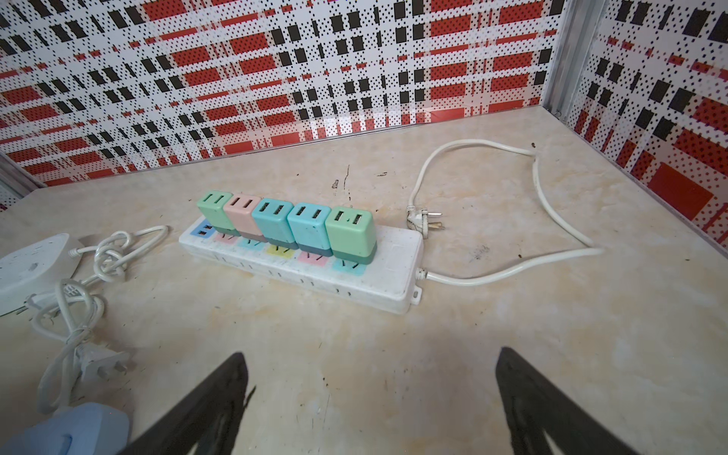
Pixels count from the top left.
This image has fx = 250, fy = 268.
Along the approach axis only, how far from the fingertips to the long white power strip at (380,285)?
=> Approx. 12.1 cm.
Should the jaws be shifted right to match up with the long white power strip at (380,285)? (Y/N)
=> Y
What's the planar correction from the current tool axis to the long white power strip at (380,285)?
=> 1.1 cm right, 6.2 cm down.
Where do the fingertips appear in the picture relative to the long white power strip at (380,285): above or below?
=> Below.
